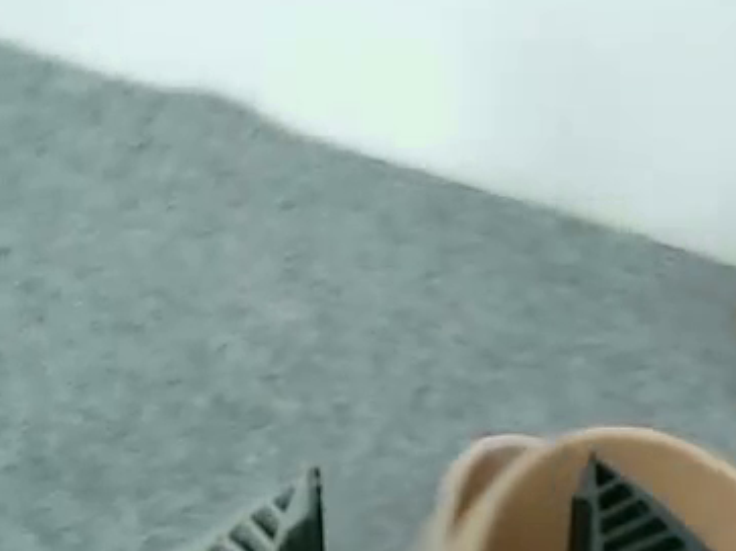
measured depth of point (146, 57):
44 centimeters
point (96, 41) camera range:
43 centimeters
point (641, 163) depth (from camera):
45 centimeters
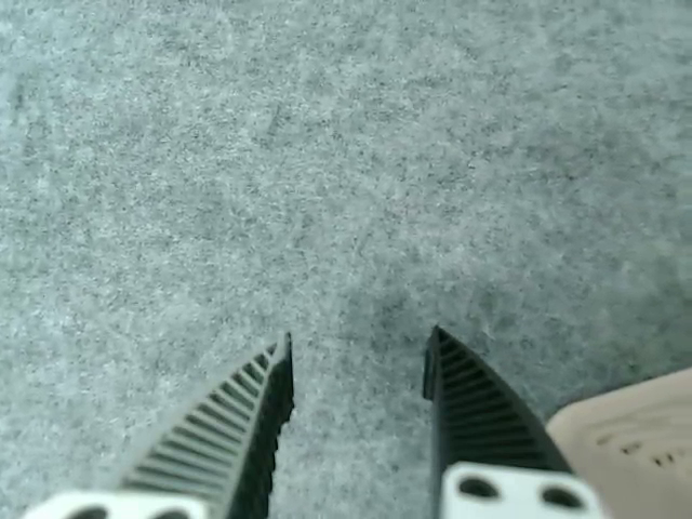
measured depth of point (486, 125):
17 centimeters
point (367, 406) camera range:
17 centimeters
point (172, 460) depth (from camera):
9 centimeters
